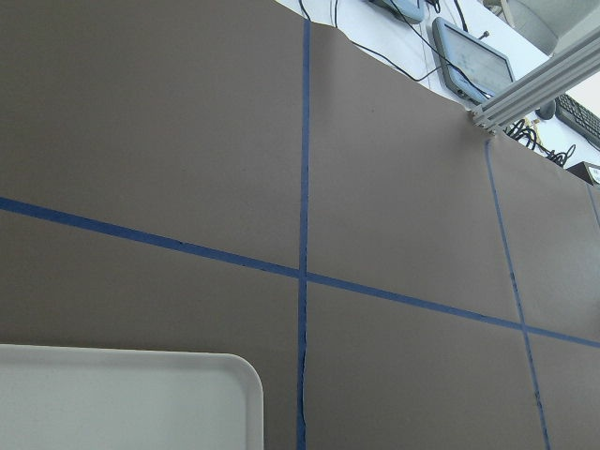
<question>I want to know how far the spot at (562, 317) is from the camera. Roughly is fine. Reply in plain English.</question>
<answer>In this image, the depth of the spot at (562, 317) is roughly 0.73 meters.</answer>
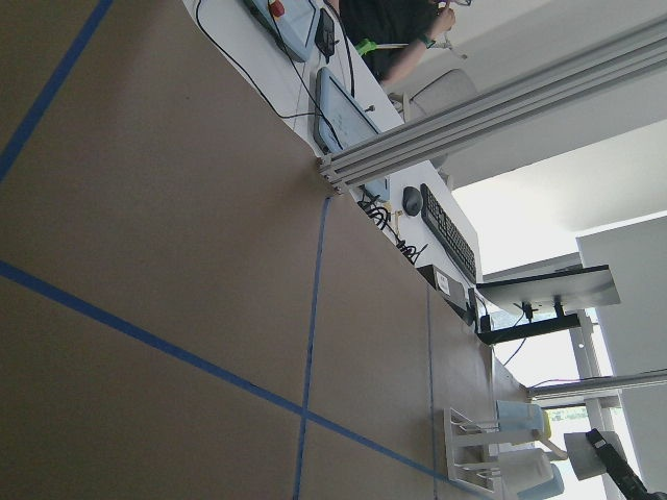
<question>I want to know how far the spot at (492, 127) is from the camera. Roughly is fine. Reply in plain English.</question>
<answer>In this image, the depth of the spot at (492, 127) is roughly 0.67 meters.</answer>
